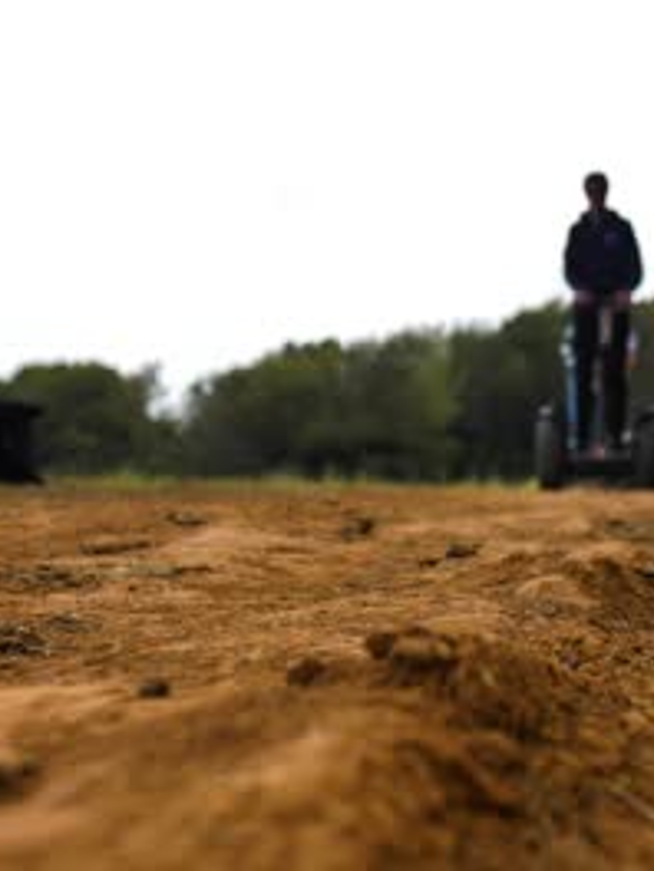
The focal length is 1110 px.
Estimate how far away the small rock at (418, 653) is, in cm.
199.9
